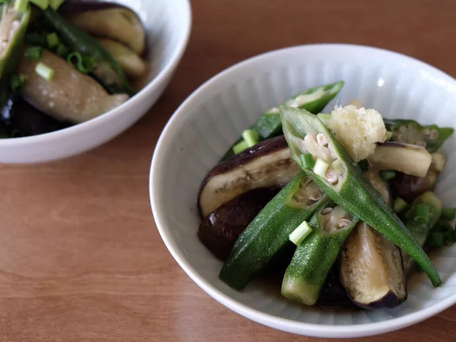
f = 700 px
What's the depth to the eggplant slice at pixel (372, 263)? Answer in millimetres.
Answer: about 235 mm
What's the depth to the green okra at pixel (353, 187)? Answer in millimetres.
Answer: about 236 mm
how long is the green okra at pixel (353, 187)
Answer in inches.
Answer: about 3.2 in
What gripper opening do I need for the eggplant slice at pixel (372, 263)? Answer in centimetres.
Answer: about 2.1 cm
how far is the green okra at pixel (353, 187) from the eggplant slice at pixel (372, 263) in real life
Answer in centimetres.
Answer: about 2.6 cm
